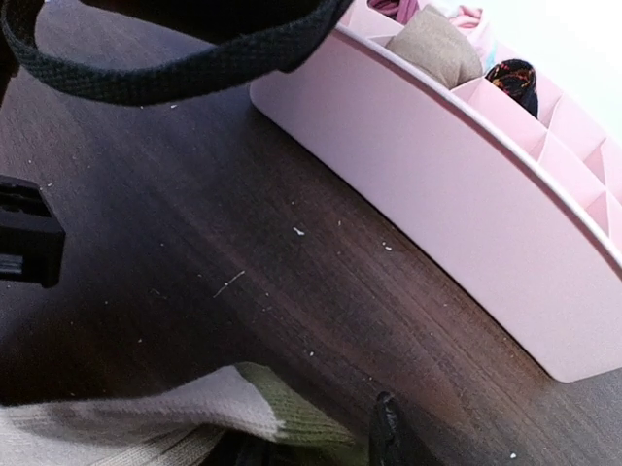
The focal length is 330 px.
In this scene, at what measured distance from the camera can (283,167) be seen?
7.25 inches

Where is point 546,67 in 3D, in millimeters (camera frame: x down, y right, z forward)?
(-238, 336, 357)

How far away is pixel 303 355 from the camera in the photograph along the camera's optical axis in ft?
0.42

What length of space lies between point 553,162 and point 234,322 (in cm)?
21.9

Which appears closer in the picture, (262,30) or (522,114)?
(262,30)

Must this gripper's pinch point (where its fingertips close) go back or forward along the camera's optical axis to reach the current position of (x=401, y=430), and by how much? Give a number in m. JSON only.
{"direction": "back", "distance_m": 0.025}

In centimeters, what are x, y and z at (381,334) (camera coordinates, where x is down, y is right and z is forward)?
(4.6, 2.9, 14.1)

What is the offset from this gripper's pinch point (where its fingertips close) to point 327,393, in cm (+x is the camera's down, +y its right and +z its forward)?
(1.0, 0.3, 2.8)

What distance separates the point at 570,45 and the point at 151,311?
21.79 inches

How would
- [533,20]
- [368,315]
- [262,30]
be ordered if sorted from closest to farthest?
[262,30], [368,315], [533,20]

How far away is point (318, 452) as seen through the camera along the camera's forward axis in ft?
0.33

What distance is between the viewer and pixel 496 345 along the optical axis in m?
0.15

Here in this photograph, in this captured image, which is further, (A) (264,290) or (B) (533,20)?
(B) (533,20)

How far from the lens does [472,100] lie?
0.19 meters

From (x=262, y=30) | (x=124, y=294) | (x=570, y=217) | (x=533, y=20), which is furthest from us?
(x=533, y=20)

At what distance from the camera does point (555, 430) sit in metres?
0.13

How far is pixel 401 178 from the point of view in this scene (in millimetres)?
153

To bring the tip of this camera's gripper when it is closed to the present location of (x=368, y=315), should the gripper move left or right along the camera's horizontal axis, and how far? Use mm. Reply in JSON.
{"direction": "right", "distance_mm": 22}

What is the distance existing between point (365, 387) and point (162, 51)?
0.929ft

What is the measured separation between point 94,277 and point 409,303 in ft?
0.48

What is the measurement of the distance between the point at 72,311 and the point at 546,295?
20.8 cm

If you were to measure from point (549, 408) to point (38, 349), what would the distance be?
0.837 feet

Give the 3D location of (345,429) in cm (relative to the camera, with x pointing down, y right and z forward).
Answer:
(7.7, 1.1, 11.2)

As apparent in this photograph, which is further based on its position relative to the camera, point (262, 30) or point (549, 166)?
point (549, 166)

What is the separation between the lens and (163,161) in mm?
165

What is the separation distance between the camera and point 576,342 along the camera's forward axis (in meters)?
0.12

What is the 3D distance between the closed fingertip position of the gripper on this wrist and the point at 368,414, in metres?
0.04
